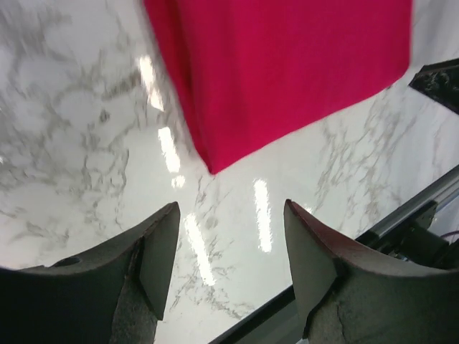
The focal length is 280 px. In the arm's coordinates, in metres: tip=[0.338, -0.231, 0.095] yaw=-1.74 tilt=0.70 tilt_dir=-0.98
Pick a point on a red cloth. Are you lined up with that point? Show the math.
Red cloth: at (260, 68)
Where the gripper would land if lowered straight down: (179, 164)
Offset right in the image ≈ 0.062 m
Offset up in the image ≈ 0.064 m
Image right, in the arm's axes = (cos(yaw), sin(yaw)) = (cos(-1.74), sin(-1.74)) = (-0.168, -0.986)
Image up, in the arm's axes = (-sin(yaw), cos(yaw)) = (0.986, -0.168)
Move = offset right * image right + offset up * image up = 0.062 * (-0.168, -0.986) + 0.064 * (0.986, -0.168) = (0.053, -0.072) m
New position = tip + move = (0.338, -0.231) + (0.053, -0.072) = (0.391, -0.303) m
Distance to move = sqrt(0.053^2 + (-0.072)^2) = 0.089 m
Lined up (within 0.02 m)? 0.089 >= 0.02, so no
